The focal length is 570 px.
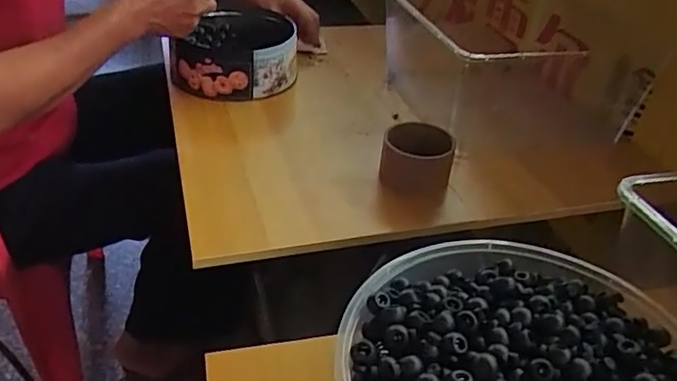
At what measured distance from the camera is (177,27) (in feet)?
2.568

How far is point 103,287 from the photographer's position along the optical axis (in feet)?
4.295

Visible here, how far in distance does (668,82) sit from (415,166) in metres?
0.385

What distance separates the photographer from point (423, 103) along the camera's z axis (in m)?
0.905

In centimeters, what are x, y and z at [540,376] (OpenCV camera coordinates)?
(12.1, 11.1, 34.4)

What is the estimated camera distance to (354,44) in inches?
41.02

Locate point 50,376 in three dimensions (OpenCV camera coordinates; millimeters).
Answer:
(-430, 277, 858)

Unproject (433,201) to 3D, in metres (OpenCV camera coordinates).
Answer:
(0.113, 0.013, 0.682)

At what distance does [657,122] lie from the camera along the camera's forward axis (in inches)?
31.31

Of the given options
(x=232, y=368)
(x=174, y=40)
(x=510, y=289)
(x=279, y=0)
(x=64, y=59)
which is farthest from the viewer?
(x=279, y=0)

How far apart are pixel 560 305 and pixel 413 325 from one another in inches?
4.24

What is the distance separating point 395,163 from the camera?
663mm

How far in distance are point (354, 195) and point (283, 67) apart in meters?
0.262

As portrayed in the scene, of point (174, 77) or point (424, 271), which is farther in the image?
point (174, 77)

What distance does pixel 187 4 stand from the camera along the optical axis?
0.765 m

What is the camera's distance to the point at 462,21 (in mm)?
1307

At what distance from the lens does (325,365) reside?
0.461 m

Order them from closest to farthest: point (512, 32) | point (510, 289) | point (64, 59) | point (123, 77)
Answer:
point (510, 289), point (64, 59), point (123, 77), point (512, 32)

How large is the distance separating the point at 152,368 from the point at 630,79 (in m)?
0.941

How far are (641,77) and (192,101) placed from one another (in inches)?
26.03

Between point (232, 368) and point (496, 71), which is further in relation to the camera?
point (496, 71)

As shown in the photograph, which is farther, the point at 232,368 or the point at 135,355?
the point at 135,355

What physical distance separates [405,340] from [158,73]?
0.865 metres
